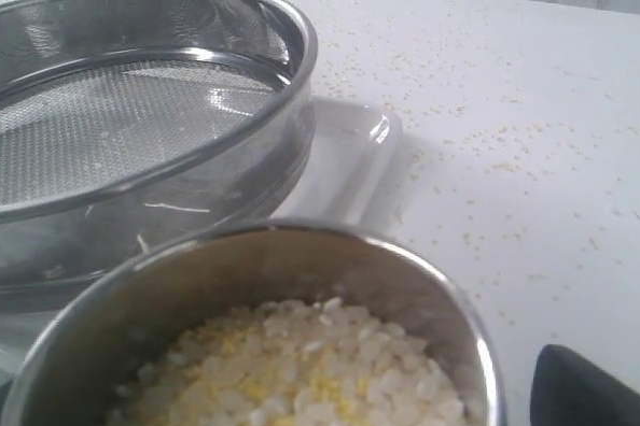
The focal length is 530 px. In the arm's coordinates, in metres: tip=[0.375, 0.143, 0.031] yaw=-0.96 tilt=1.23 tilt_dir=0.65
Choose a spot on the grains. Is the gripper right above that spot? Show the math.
Grains: pixel (302, 409)
Going straight down, the gripper lands at: (331, 376)
Offset right in the picture ≈ -0.003 m
Offset up in the picture ≈ -0.021 m
Picture right, in the arm's axes = (cos(yaw), sin(yaw)) = (cos(-0.96), sin(-0.96)) = (0.574, -0.819)
Picture up, in the arm's axes = (-sin(yaw), cos(yaw)) = (0.819, 0.574)
Move = offset right × picture right + offset up × picture up = -0.003 × (0.574, -0.819) + (-0.021) × (0.819, 0.574) = (-0.019, -0.010) m
Target = tip + move = (0.375, 0.143) + (-0.019, -0.010) = (0.356, 0.133) m
Distance to move = √((-0.019)² + (-0.010)²) = 0.021 m
Lined up (within 0.02 m)? 0.021 ≥ 0.02, so no
